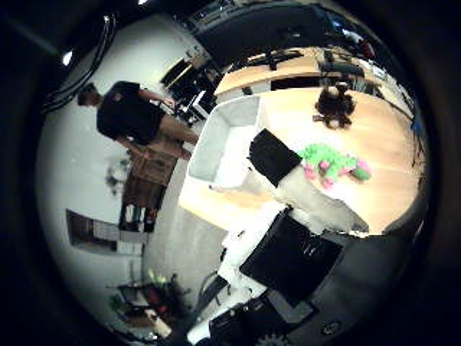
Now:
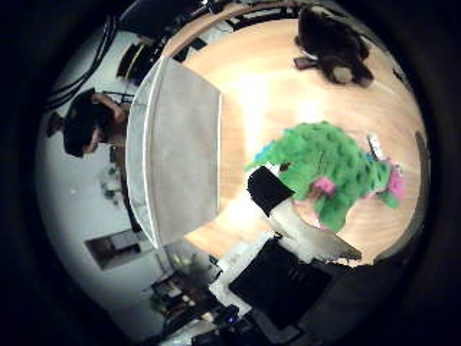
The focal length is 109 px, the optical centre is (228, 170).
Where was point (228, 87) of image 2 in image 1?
[277, 123]
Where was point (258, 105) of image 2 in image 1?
[293, 135]
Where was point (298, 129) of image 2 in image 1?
[313, 143]
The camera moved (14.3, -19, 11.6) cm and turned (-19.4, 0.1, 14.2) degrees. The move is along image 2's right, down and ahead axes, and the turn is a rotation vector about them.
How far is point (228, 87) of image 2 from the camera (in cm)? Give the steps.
Match in image 1: (277, 123)
Lens distortion: too large to triangulate
Depth by eye ≈ 22.5 cm
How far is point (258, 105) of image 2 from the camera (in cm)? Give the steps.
Match in image 1: (293, 135)
Lens distortion: too large to triangulate
Depth by eye ≈ 19.2 cm
